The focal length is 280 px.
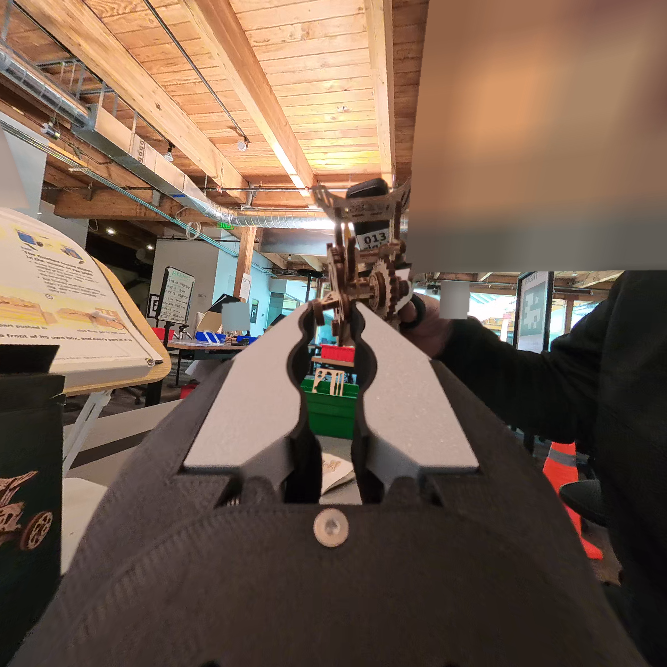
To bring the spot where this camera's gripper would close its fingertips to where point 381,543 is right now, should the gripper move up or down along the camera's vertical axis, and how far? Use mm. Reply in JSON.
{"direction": "down", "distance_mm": 51}

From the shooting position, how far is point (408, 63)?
250.4cm

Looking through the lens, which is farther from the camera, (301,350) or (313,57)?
(313,57)

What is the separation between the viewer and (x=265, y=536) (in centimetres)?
4.8

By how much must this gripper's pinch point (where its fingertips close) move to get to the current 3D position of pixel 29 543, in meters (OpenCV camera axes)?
(-0.199, 0.153, 0.031)

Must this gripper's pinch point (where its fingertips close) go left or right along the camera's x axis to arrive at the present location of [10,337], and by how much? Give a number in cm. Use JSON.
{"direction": "left", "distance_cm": 28.4}

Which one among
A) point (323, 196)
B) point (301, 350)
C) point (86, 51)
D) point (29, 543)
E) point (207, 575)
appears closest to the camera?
point (207, 575)

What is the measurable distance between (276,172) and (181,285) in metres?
3.447

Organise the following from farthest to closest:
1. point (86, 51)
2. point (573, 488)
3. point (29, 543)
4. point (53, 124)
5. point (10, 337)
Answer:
point (53, 124), point (86, 51), point (573, 488), point (10, 337), point (29, 543)

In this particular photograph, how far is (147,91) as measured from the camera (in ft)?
9.552

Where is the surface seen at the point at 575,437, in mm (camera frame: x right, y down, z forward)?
(315, 136, 363)

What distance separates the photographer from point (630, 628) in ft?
0.859

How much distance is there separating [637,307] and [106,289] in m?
0.631

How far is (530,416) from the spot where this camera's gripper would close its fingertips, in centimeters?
35.8

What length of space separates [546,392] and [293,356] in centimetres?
40.0

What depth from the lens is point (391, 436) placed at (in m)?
0.069

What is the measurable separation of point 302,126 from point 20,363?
409.3cm

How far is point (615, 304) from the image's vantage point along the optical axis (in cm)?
30.7

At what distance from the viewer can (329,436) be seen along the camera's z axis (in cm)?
67.3

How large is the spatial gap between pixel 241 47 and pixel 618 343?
340.2 centimetres

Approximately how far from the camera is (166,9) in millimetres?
2303

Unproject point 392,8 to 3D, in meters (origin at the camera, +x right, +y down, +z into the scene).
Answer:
(0.448, -2.458, 2.116)

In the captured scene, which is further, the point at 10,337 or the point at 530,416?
the point at 530,416

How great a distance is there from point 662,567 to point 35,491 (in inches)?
18.70

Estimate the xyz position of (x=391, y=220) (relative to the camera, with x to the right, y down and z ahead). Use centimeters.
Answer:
(3.3, -6.4, 15.8)

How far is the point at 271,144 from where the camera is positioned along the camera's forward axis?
10.609 feet

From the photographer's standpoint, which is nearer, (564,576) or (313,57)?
(564,576)
